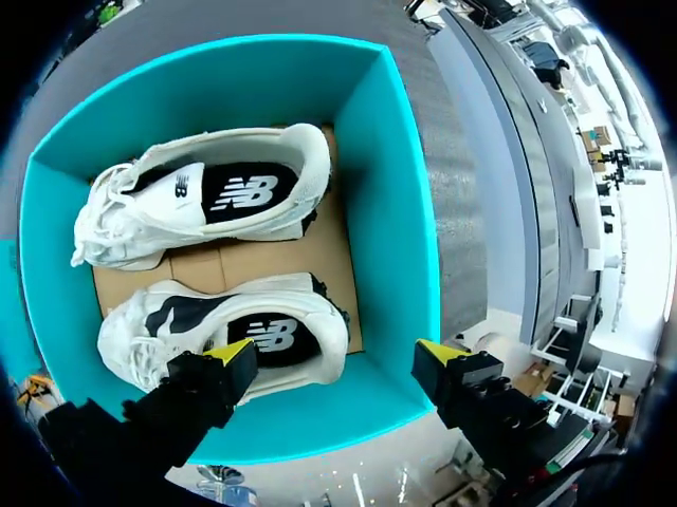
> How far into the scene is pixel x=362, y=449, counting from the camera?
[1] 1.061 m [2] 0.548 m
[1]
> Could you estimate how far pixel x=428, y=395 is from the camera?
[1] 0.082 m [2] 0.510 m [3] 0.151 m [4] 0.278 m
[1]
> is pixel x=354, y=248 further away than 0.1 m from cam
[1] No [2] Yes
[2]
> Distance from camera: which is greater, pixel x=310, y=241 or pixel x=326, y=377?
[1] pixel x=326, y=377 [2] pixel x=310, y=241
[2]
> From where this photo was taken, how far away is pixel x=189, y=137?
[1] 0.112 m [2] 0.059 m
[1]
